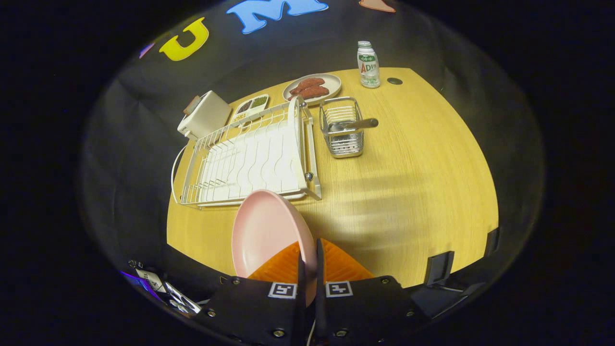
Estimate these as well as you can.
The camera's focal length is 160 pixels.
Going straight from the surface at column 332, row 193 to the white box seen at column 206, row 115 covers 55.6 centimeters.
The camera's distance to the surface at column 192, row 238 comes out to 37.8 centimeters.
Depth-wise, of the white box seen at column 206, row 115 and the wooden table seen at column 408, row 182, the nearer is the wooden table.
The distance from the camera to the small divided tray seen at column 249, row 108 exceeds that to the surface at column 301, row 199 by 20.7 centimeters.
